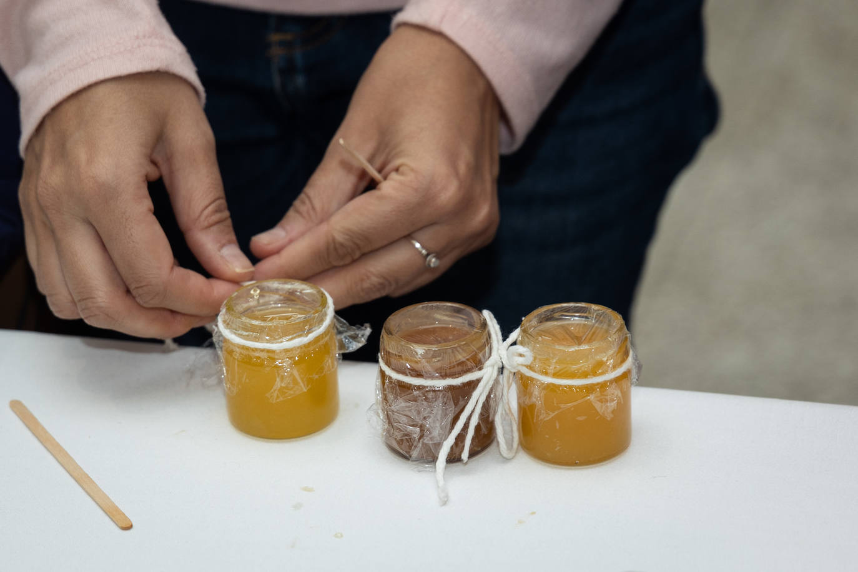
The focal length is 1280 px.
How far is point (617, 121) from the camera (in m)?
0.578
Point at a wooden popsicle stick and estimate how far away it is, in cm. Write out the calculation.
Position in the image: (70, 465)
Edges: (12, 399), (128, 528)
Span in the image = sqrt((128 - 12)^2 + (528 - 399)^2) = 173 px
Real span ≈ 5.8 cm
Distance = focal length * real span / span in the image = 1280 * 5.8 / 173 = 42.9 cm
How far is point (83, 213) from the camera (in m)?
0.459
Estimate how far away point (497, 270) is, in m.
0.596
